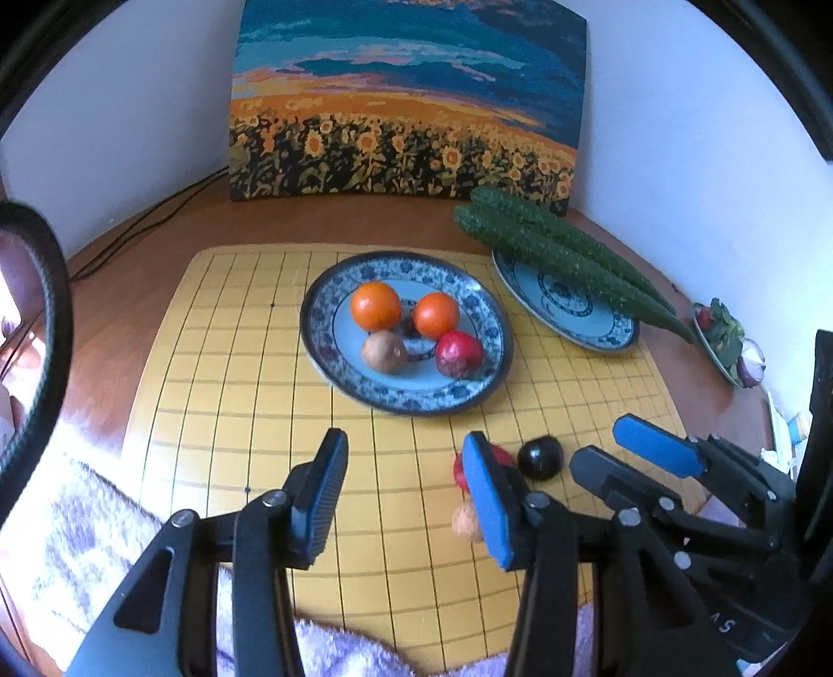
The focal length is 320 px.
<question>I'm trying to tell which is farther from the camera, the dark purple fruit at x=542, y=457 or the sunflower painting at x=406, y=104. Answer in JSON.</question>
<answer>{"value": "sunflower painting"}</answer>
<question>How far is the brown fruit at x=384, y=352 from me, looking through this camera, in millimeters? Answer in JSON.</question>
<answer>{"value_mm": 181}</answer>
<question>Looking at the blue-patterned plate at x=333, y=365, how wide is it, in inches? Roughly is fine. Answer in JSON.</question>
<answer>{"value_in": 6}</answer>
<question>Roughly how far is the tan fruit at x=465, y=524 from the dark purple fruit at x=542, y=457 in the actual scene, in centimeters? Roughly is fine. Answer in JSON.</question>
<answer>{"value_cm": 6}</answer>
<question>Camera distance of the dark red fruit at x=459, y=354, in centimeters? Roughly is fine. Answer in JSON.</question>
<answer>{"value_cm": 18}</answer>
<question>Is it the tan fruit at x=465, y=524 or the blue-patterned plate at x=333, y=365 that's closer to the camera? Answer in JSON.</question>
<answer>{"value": "tan fruit"}</answer>
